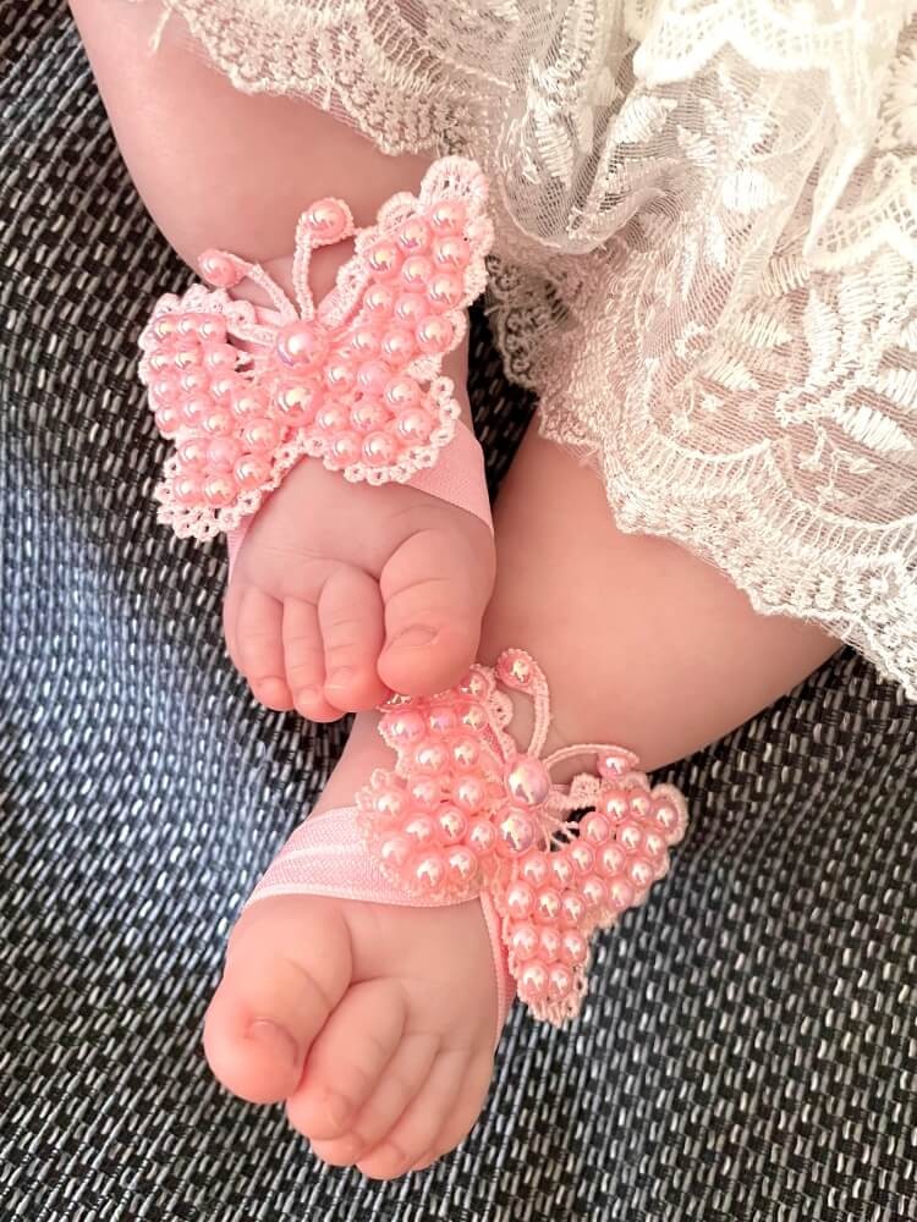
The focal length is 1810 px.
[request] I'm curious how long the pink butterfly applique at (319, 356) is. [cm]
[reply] 7.1 centimeters
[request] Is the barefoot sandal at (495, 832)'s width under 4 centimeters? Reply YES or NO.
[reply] NO
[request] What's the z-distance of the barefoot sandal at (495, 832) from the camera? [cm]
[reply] 30.2 centimeters
